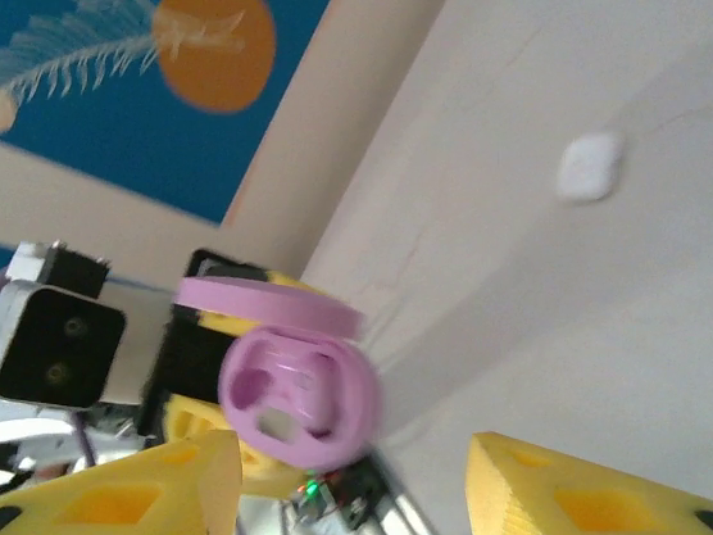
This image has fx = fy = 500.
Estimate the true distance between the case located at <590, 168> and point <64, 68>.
approx. 586 millimeters
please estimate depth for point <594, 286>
approx. 411 millimeters
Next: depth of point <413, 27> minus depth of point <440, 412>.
approx. 270 millimeters
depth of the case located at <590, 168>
approx. 445 millimeters
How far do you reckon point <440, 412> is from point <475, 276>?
approx. 139 millimeters
